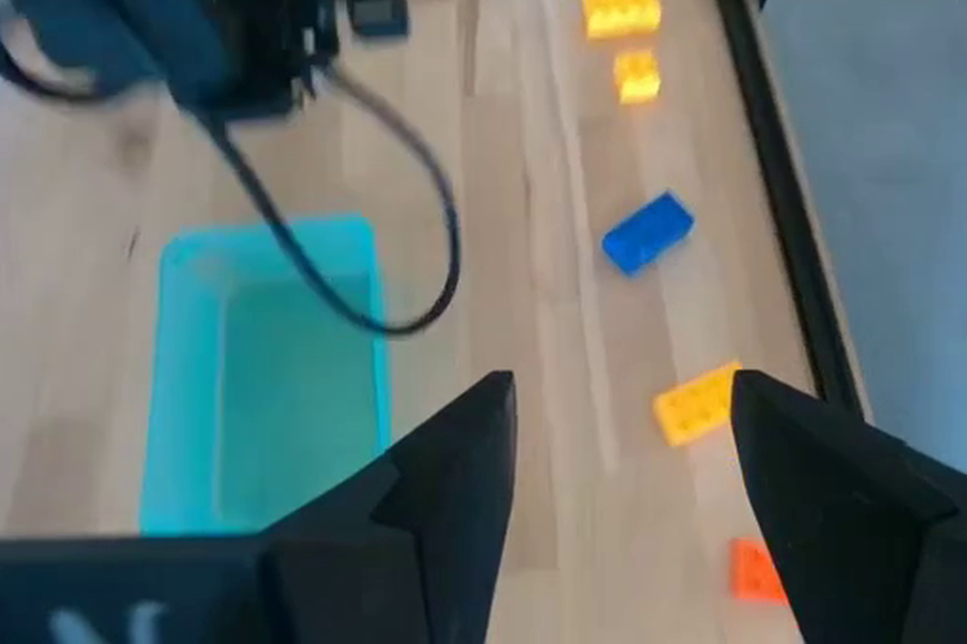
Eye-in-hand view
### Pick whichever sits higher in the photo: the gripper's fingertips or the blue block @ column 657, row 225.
the blue block @ column 657, row 225

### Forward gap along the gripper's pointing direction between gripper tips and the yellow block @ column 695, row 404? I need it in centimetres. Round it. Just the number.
27

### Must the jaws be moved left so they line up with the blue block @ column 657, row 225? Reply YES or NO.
NO

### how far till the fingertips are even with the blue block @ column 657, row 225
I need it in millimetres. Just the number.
355

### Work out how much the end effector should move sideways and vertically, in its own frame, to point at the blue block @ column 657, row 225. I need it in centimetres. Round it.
right 5; down 5

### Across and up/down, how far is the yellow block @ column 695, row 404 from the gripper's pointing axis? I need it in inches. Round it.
right 3; down 6

